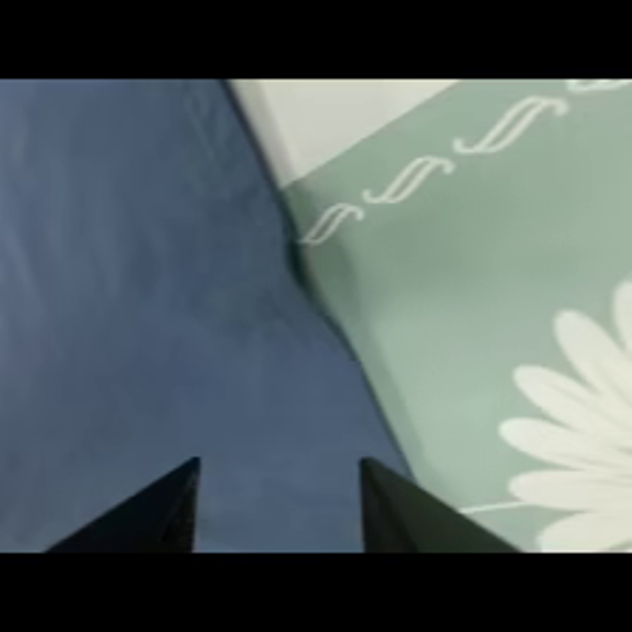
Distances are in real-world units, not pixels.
| est. distance point [159, 323] to point [170, 156] | 75 millimeters |
| true distance point [576, 328] to point [280, 478] | 142 millimeters |
| distance between point [215, 196] and point [227, 351] | 67 millimeters |
| measured depth of point [576, 328] | 202 millimeters |
| measured depth of point [227, 351] | 283 millimeters |
| point [170, 156] camera range | 267 millimeters |
| point [616, 303] z-depth | 193 millimeters |
